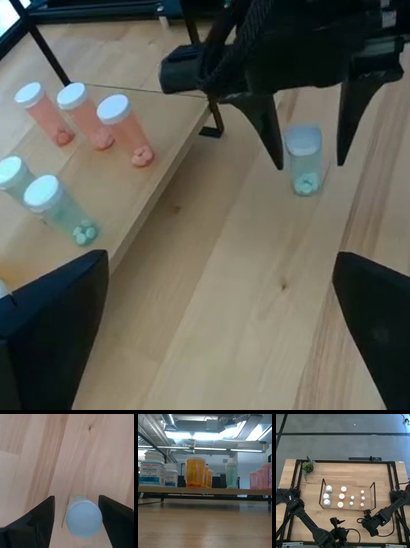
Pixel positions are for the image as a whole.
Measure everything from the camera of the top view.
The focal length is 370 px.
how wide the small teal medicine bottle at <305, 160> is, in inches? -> My estimate is 1.0 inches.
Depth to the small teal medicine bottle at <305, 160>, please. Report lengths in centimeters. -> 27.3 centimeters from the camera.
